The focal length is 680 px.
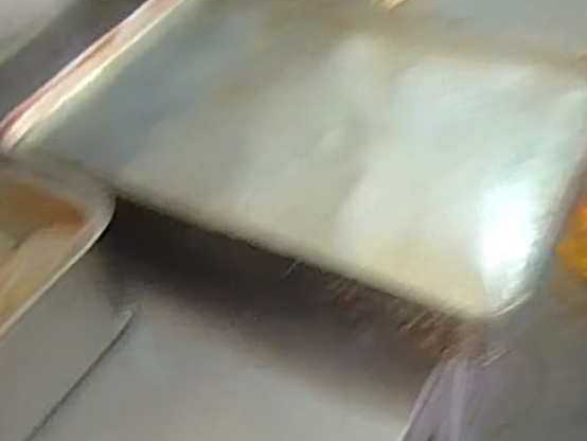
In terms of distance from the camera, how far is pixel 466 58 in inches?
33.89

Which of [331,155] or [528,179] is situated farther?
[331,155]

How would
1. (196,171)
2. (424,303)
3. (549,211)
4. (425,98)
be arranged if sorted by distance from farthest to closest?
(425,98)
(196,171)
(549,211)
(424,303)

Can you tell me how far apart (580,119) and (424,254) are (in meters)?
0.247

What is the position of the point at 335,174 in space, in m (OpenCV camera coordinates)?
(0.044, -0.048, 0.720)

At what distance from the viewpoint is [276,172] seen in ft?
2.389

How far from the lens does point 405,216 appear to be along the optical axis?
66.6 centimetres

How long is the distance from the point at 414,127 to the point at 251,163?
0.189 m

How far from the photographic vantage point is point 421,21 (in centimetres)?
95.4

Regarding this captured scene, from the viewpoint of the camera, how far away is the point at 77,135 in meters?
0.811

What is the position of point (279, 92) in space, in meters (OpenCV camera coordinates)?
(-0.016, -0.153, 0.834)

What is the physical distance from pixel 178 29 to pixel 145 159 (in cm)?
22.5

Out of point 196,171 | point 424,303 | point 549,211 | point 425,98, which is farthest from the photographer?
point 425,98

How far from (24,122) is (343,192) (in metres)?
0.375

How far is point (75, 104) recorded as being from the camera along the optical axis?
0.830 meters

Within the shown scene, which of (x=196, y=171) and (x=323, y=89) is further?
(x=323, y=89)

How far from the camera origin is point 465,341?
1.915 ft

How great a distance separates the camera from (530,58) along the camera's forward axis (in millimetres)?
827

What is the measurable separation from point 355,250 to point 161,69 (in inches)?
15.40

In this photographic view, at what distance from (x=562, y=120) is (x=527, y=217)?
0.477ft

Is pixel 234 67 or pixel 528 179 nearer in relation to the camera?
pixel 528 179

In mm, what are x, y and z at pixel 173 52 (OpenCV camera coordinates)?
(-150, -211, 883)

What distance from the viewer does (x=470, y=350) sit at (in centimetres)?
58.8
